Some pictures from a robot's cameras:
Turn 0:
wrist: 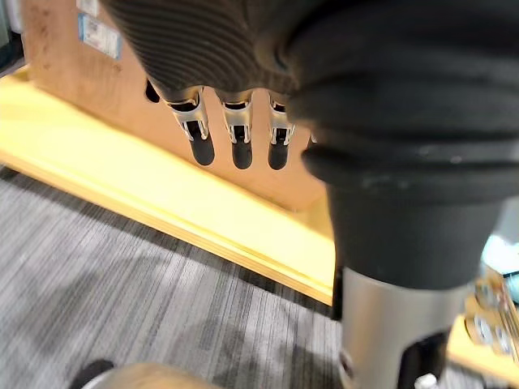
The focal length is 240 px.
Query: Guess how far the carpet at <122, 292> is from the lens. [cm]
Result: 50.3
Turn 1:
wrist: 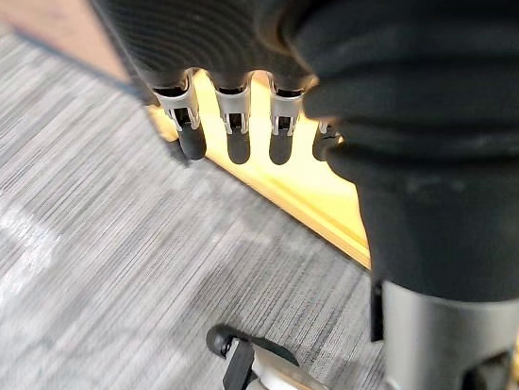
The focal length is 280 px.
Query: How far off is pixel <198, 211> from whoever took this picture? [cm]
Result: 62.7
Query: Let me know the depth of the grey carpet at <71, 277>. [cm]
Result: 58.0
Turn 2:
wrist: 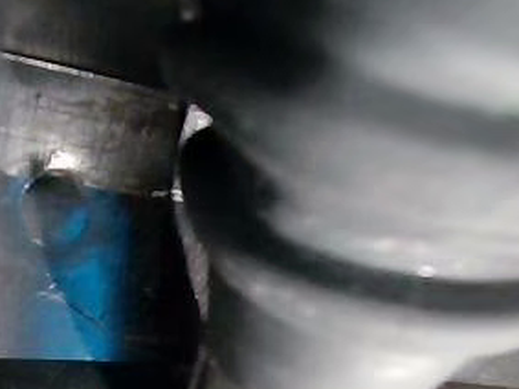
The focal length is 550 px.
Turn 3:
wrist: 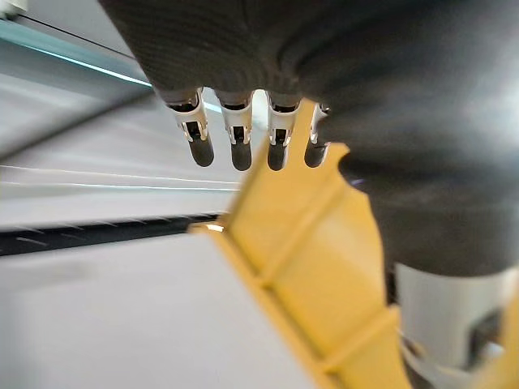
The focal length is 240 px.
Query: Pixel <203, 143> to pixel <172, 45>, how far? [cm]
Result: 11.2
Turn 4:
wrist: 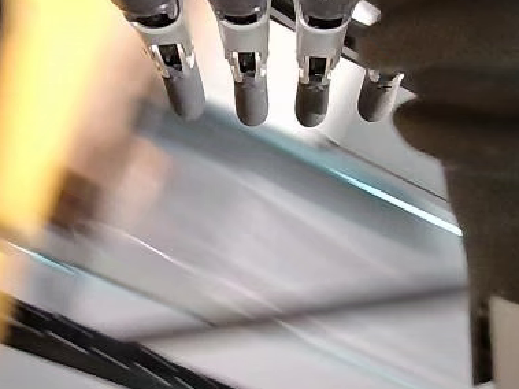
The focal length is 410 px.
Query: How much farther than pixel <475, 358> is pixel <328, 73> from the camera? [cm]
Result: 10.2
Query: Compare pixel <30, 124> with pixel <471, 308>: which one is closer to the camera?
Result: pixel <471, 308>
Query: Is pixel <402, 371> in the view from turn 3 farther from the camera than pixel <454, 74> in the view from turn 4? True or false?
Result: true
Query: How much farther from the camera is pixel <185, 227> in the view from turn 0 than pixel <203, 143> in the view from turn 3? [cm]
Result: 28.5
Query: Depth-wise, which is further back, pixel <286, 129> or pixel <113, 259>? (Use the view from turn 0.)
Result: pixel <113, 259>
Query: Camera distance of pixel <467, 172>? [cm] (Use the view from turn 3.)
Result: 4.9
